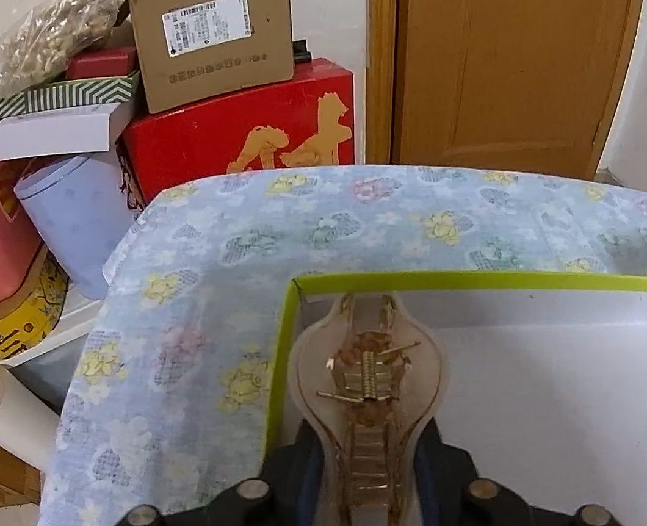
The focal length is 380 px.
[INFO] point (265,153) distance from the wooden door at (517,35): 68 cm
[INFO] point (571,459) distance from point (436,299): 9 cm
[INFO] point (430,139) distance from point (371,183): 70 cm
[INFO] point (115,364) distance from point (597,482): 23 cm
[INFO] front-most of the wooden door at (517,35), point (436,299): point (436,299)
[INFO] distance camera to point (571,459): 11 cm
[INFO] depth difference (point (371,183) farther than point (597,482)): 16 cm
